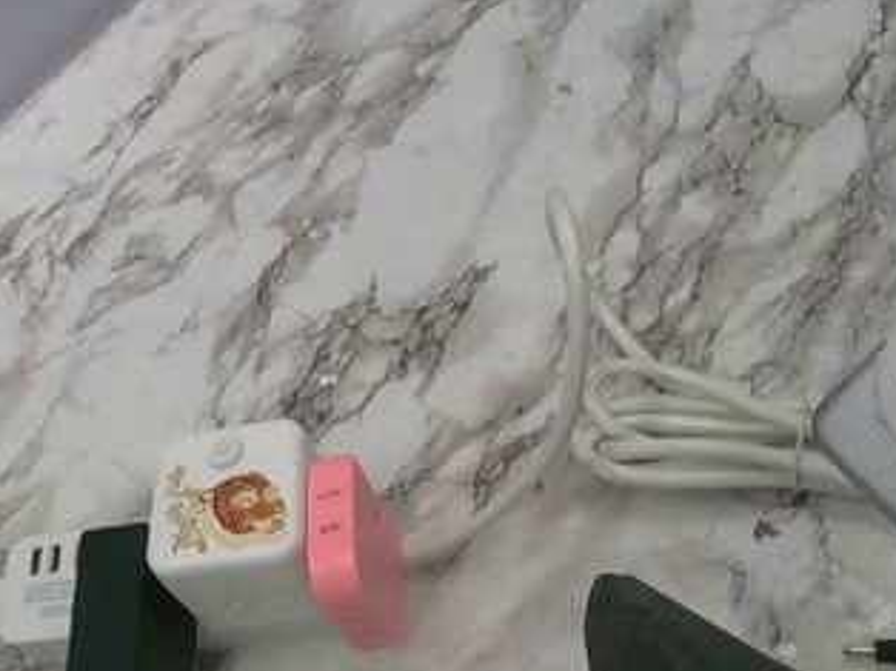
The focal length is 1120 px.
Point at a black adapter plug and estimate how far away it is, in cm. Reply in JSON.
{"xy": [132, 649], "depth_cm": 39.4}
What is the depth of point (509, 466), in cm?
45.7
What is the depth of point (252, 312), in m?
0.544
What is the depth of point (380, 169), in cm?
55.5
